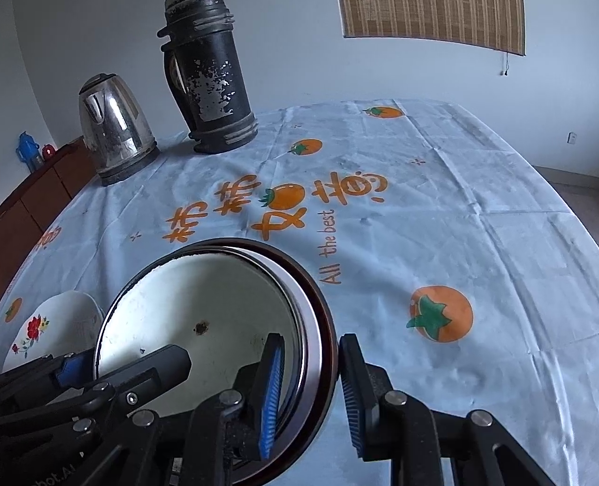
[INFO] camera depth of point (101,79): 0.426 m.
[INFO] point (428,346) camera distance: 0.180 m.
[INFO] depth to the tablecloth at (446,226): 0.268 m.
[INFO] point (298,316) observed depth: 0.111 m.
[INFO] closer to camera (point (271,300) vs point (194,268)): Point (271,300).
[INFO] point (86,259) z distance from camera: 0.341 m.
